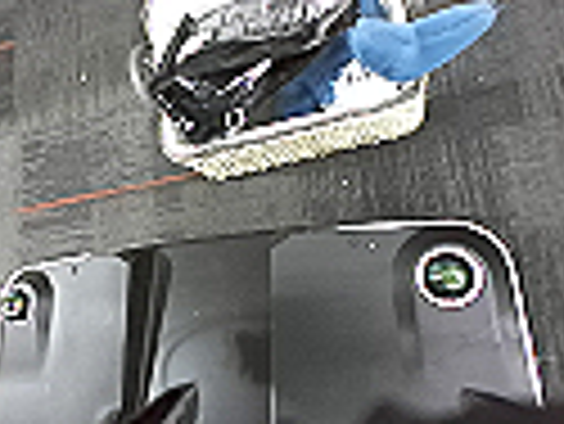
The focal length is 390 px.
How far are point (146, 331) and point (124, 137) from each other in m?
0.501

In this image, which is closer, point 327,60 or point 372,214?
point 327,60

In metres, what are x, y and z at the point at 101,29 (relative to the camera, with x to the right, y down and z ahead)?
(-0.418, -0.424, 0.890)

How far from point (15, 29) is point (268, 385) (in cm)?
109.4

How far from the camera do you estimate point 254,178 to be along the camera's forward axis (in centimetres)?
73.5

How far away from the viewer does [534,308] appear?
1.903 ft

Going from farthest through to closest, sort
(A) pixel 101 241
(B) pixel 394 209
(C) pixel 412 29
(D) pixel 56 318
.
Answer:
(A) pixel 101 241, (B) pixel 394 209, (D) pixel 56 318, (C) pixel 412 29

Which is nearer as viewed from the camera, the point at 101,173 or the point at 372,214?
the point at 372,214

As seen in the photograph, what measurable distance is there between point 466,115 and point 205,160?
0.418 m

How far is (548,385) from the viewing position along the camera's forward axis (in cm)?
56.5

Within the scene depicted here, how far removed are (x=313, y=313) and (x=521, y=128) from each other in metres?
0.452

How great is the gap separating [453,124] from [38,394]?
71.2cm

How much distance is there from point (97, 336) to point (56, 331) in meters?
0.067

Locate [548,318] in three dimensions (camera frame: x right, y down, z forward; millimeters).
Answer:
(376, 150, 575)

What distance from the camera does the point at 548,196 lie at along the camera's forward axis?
59.1 centimetres

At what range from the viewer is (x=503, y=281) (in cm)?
34.8

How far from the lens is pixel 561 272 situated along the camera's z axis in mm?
575

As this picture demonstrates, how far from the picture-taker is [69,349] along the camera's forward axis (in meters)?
0.486

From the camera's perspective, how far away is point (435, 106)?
0.652 m

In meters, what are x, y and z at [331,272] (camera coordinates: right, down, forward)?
(0.049, 0.061, 0.399)

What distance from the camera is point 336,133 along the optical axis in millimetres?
577

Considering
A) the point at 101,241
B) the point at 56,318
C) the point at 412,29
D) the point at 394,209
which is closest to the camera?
the point at 412,29

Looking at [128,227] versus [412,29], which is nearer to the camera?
[412,29]
